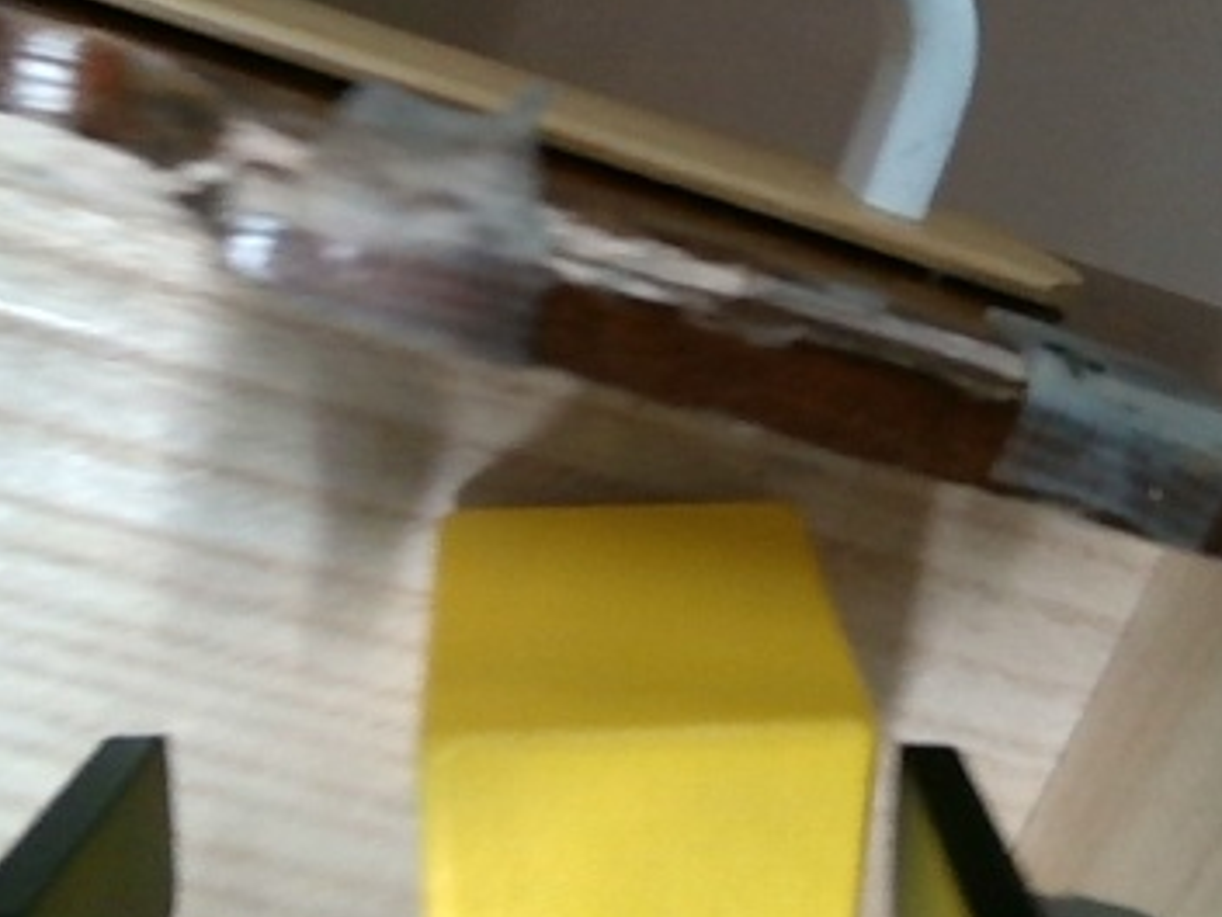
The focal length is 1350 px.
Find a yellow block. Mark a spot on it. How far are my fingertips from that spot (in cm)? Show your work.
Where the fingertips would meet: pixel (545, 790), depth ≈ 16.4 cm
Yellow block: pixel (650, 738), depth ≈ 14.6 cm
Ahead = object depth - fingertip depth = 14.6 - 16.4 = -1.8 cm
Right of the fingertips ≈ 1.3 cm
Down from the fingertips ≈ -1.2 cm
Distance = √(ahead² + right² + down²) = √((-1.8)² + 1.3² + (-1.2)²) = 2.5 cm
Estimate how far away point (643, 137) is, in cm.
14.1
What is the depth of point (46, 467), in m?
0.192
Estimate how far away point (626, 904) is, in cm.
15.4
